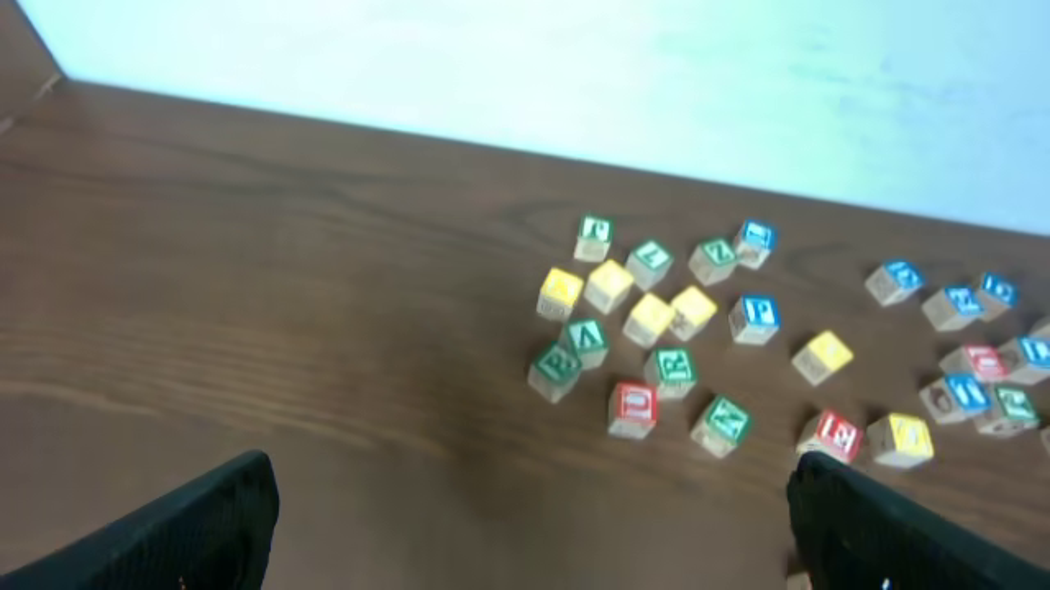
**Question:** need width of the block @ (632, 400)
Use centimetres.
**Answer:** 3.6

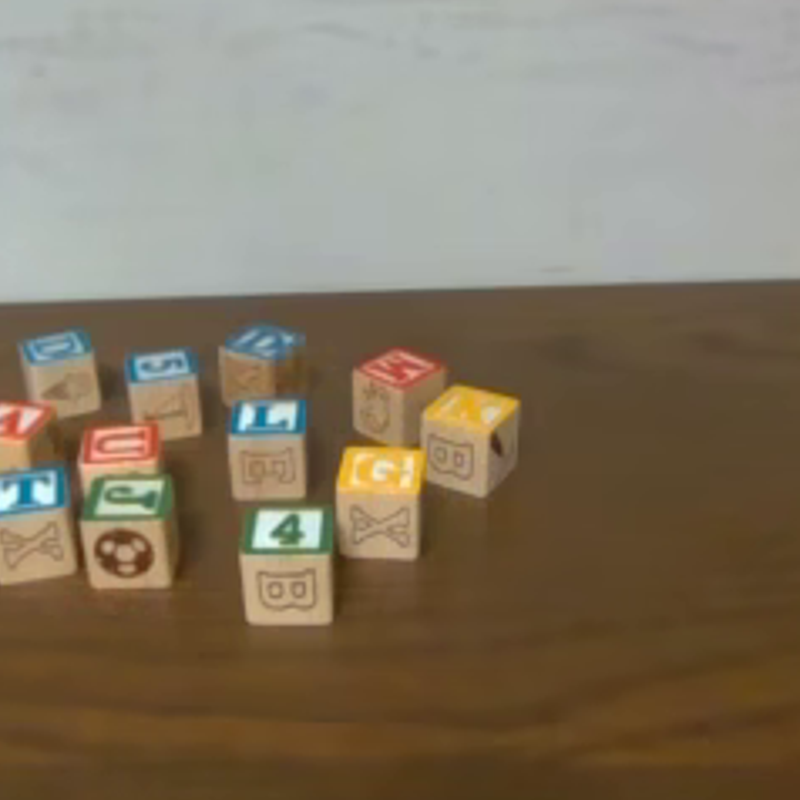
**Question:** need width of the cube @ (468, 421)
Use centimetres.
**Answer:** 3.6

